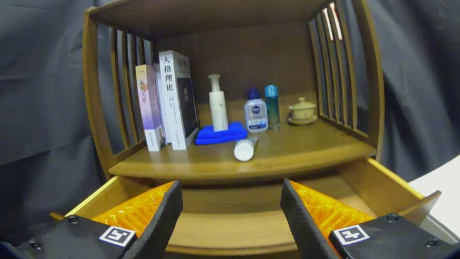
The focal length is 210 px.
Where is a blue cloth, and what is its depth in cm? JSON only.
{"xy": [220, 134], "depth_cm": 51.8}
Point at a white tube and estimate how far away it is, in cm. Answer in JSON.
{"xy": [244, 150], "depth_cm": 37.6}
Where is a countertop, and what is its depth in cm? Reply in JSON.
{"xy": [305, 148], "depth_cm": 39.6}
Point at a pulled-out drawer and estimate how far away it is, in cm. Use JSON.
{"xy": [230, 230], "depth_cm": 29.7}
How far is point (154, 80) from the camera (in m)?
0.49
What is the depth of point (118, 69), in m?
0.47
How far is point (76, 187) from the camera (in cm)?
63.5
